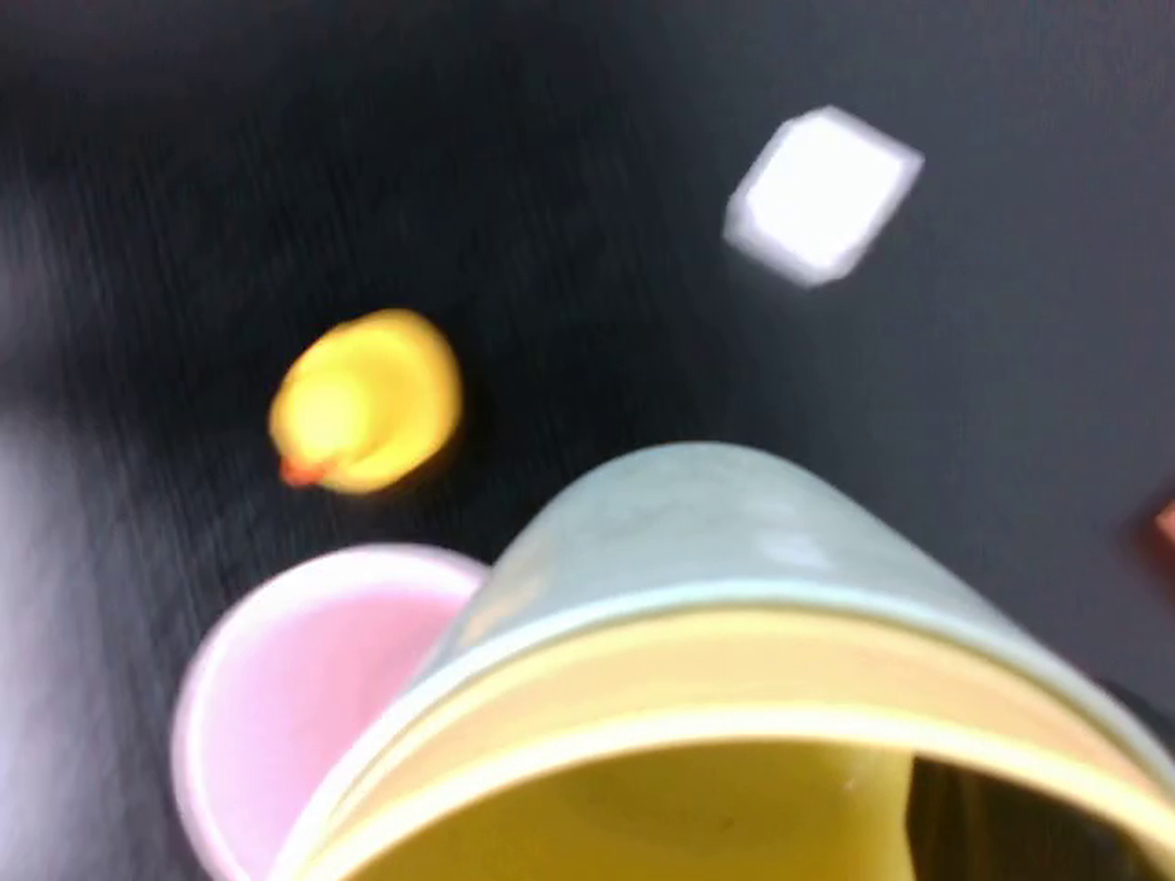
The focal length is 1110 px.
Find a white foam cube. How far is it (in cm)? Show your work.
Location: (830, 178)
Edges: (771, 266), (865, 126)
Size in the image = √((865 − 771)² + (266 − 126)²) = 169 px
Physical size ≈ 6.1 cm
Distance from the camera = focal length × physical size / size in the image = 1110 × 6.1 / 169 = 40.1 cm
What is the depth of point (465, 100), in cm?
39.2
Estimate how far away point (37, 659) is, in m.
0.354
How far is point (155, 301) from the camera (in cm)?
37.8
